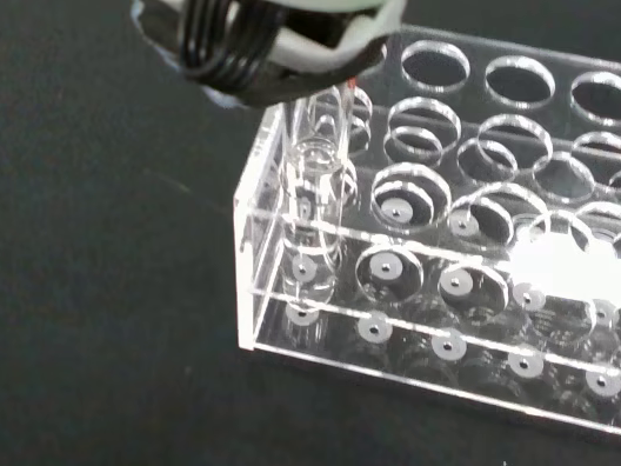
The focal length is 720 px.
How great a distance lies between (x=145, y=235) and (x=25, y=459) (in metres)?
0.083

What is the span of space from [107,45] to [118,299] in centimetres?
12.9

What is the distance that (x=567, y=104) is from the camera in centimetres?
20.4

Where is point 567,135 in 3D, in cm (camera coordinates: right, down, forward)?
(7.2, -2.7, 20.4)

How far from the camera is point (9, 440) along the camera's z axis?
0.208m

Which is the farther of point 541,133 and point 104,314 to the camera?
point 104,314

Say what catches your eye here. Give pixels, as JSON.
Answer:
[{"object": "clear test tube", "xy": [311, 206]}, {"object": "clear plastic rack", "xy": [466, 294]}]

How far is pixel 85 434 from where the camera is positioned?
0.692 feet

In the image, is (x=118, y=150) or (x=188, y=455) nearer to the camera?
(x=188, y=455)

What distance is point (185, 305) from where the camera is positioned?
23.8 cm

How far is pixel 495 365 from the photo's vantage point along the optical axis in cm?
23.1

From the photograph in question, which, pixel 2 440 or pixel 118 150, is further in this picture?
pixel 118 150

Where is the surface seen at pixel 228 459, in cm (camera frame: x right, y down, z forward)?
(-2.4, 6.6, 21.0)

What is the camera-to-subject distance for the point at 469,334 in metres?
0.202

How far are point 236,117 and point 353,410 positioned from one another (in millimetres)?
130

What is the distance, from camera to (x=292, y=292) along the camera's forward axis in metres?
0.210

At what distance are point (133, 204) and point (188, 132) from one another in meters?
0.041

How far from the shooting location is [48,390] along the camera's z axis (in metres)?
0.218
